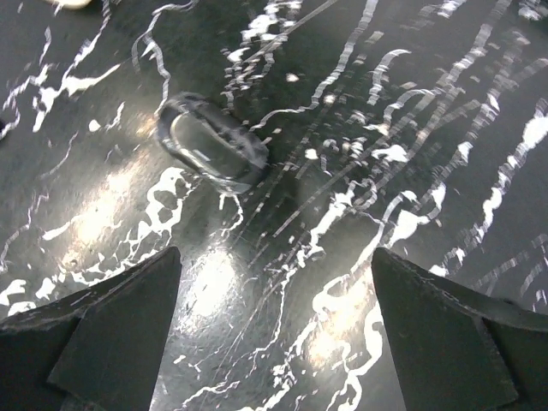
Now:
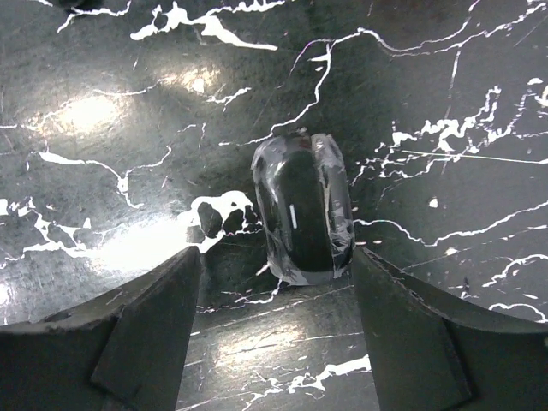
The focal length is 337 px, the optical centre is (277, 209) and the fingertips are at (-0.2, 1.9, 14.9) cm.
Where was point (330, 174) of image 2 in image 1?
[200, 111]
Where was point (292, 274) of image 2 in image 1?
[232, 187]
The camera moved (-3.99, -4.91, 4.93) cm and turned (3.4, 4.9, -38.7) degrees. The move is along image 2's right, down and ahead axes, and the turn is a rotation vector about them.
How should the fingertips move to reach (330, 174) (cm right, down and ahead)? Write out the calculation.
In image 1: (200, 111)
Lens distortion: small
Without the rotation = (200, 111) rotated by (-3.4, -4.9, 38.7) degrees = (245, 94)
Parallax in x = 245 - 330 = -85 px
Pixels from centre = 245 - 277 = -32 px
Depth = (focal length * move right - pixels from centre * move ahead) / parallax = (337 * (-3.99) - (-32) * 4.93) / (-85) = (-1344.63 - (-157.76)) / (-85) = -1186.87 / (-85) = 14.0 cm
Right of the camera = (x - centre x) * depth / focal length = (330 - 277) * 14.0 / 337 = 2.2 cm
Down from the camera = (y - centre y) * depth / focal length = (174 - 209) * 14.0 / 337 = -1.5 cm
Offset = (right, down, depth) - fingertips = (2.2, -1.5, 14.0) - (-0.2, 1.9, 14.9) = (2.4, -3.4, -0.9) cm
Between the fingers? no
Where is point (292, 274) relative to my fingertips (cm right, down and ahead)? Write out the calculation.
In image 1: (232, 187)
Lens distortion: small
Without the rotation = (232, 187) rotated by (-3.4, -4.9, 38.7) degrees = (222, 173)
Parallax in y = 173 - 274 = -101 px
Pixels from centre = 173 - 209 = -36 px
Depth = (focal length * move down - pixels from centre * move ahead) / parallax = (337 * (-4.91) - (-36) * 4.93) / (-101) = (-1654.67 - (-177.48)) / (-101) = -1477.19 / (-101) = 14.6 cm
Right of the camera = (x - centre x) * depth / focal length = (292 - 277) * 14.6 / 337 = 0.6 cm
Down from the camera = (y - centre y) * depth / focal length = (274 - 209) * 14.6 / 337 = 2.8 cm
Offset = (right, down, depth) - fingertips = (0.6, 2.8, 14.6) - (-0.2, 1.9, 14.9) = (0.8, 0.9, -0.3) cm
Between the fingers? yes
